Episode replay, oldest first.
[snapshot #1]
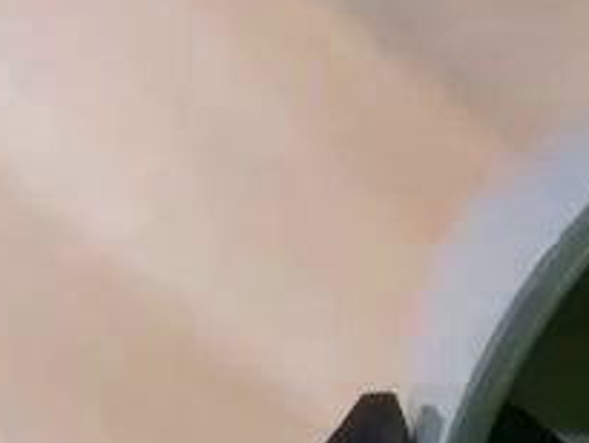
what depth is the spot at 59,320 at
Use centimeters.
Around 27.2 centimeters.
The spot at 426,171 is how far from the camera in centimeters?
That's 26.4 centimeters.
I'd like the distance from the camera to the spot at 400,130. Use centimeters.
Around 26.4 centimeters.
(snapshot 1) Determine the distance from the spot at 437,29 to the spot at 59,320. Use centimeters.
roughly 14.8 centimeters
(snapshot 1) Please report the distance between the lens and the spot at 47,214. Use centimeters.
Estimated at 26.9 centimeters.
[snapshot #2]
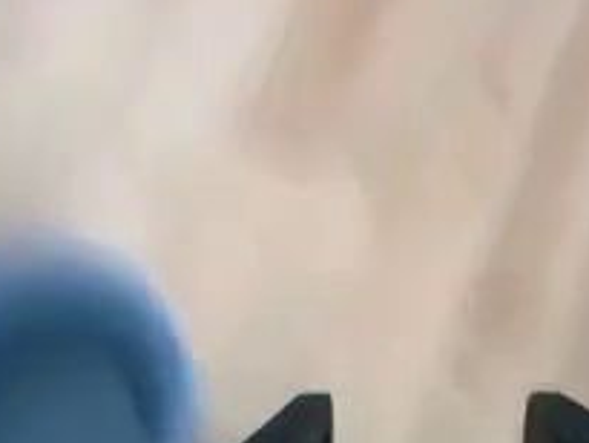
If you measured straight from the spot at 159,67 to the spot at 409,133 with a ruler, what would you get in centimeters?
Just about 12.6 centimeters.
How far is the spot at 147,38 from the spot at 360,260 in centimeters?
Somewhere around 14.8 centimeters.
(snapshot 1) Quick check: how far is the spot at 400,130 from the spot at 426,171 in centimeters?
Somewhere around 1.4 centimeters.
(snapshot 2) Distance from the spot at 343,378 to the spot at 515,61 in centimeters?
They're about 19.7 centimeters apart.
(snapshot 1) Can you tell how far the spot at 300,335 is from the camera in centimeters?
About 27.1 centimeters from the camera.
